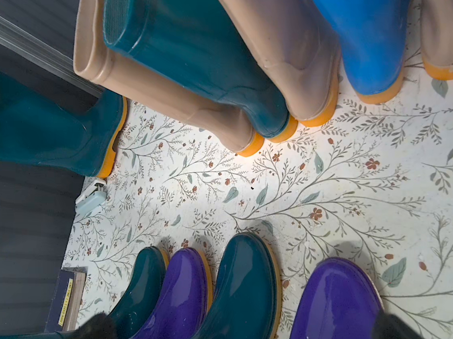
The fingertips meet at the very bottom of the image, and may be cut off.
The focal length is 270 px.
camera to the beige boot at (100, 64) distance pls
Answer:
9.2 inches
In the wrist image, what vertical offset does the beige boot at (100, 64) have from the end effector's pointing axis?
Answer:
2.5 inches up
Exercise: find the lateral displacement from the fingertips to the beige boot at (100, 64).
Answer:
5.1 inches left
